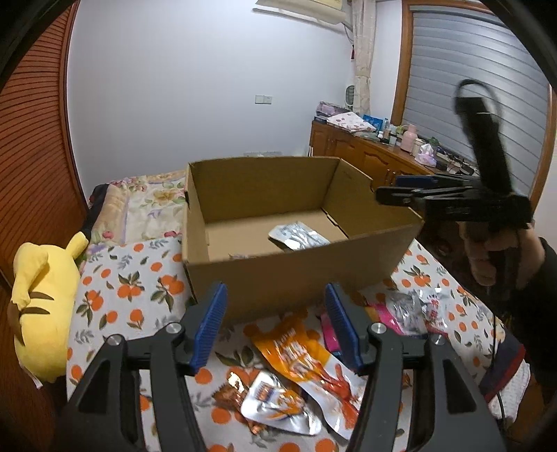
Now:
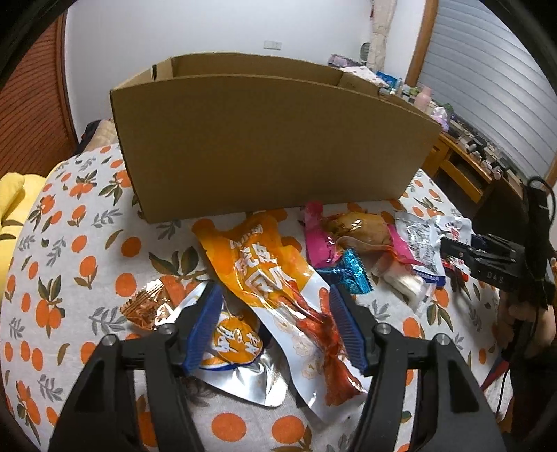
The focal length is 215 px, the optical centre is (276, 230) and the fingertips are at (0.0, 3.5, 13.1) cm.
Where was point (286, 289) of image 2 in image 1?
[315, 369]
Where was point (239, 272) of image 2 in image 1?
[284, 362]
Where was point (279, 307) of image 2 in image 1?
[312, 379]
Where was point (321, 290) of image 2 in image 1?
[336, 365]
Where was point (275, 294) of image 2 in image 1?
[309, 372]
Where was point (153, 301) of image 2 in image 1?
[235, 388]
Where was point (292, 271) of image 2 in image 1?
[317, 356]
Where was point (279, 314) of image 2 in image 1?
[312, 383]
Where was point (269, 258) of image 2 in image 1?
[302, 350]
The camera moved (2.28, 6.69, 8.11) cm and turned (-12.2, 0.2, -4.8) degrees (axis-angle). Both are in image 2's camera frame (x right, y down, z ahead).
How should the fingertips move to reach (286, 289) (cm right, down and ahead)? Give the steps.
Same point in image 1: (315, 369)
Lens distortion: too large to triangulate
Depth ~ 13.2 cm
Right of the camera = (x - centre x) * depth / focal length = (286 - 276) * 13.2 / 215 = 0.6 cm
Down from the camera = (y - centre y) * depth / focal length = (289 - 230) * 13.2 / 215 = 3.6 cm
Offset = (right, down, depth) - fingertips = (0.6, 3.6, 13.2) - (0.0, 3.5, 13.1) = (0.6, 0.1, 0.1) cm
Would the fingertips close on that exact spot? yes
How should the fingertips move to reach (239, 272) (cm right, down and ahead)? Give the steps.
Same point in image 1: (284, 362)
Lens distortion: large, but it has little effect on this depth
With the camera's turn undone = (284, 362) rotated by (12.2, -0.2, 4.8) degrees = (274, 306)
Shift in x = 274 - 239 = 35 px
Pixels from centre = 274 - 276 = -2 px
Depth = (focal length * move right - pixels from centre * move ahead) / shift = (215 * 2.28 - (-2) * 8.11) / 35 = (490.2 - (-16.22)) / 35 = 506.42 / 35 = 14.5 cm
Right of the camera = (x - centre x) * depth / focal length = (239 - 276) * 14.5 / 215 = -2.5 cm
Down from the camera = (y - centre y) * depth / focal length = (272 - 230) * 14.5 / 215 = 2.8 cm
Offset = (right, down, depth) - fingertips = (-2.5, 2.8, 14.5) - (0.0, 3.5, 13.1) = (-2.5, -0.7, 1.4) cm
Would the fingertips close on that exact spot? no
